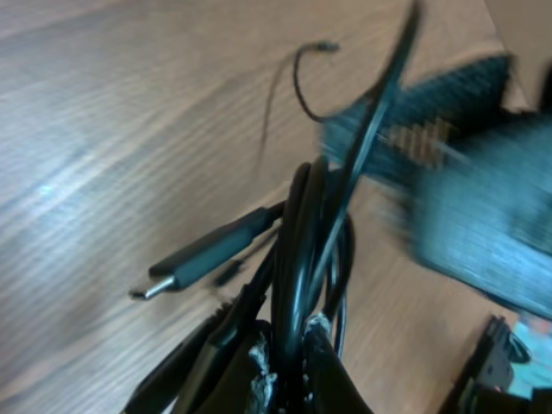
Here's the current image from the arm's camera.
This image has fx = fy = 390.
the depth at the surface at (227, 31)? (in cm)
Looks like 40.1 cm.
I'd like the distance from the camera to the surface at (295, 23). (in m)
Approximately 0.453 m.
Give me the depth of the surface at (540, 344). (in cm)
107.4 cm.
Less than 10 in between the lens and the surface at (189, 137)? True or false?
false
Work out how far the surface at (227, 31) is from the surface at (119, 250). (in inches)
They're about 9.6 in apart.
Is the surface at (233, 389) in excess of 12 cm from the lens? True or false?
false
